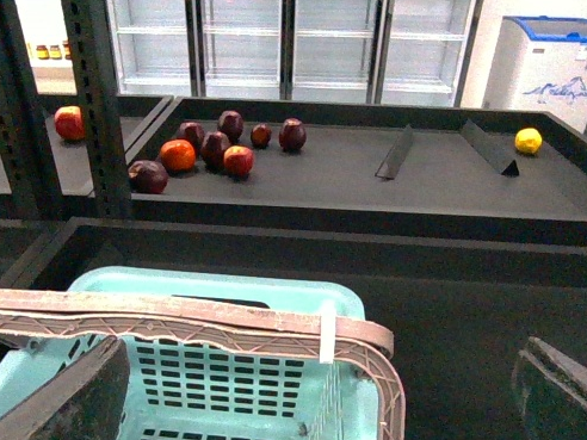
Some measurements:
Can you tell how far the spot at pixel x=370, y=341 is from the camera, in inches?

roughly 10.4 in

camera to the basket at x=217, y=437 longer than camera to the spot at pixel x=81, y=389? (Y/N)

Y

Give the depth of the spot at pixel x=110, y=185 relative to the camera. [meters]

roughly 0.805 m

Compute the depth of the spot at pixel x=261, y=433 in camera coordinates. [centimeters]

roughly 52.6 cm

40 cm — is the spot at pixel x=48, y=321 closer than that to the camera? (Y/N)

Y

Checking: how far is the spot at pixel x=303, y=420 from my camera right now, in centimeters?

roughly 53.8 cm

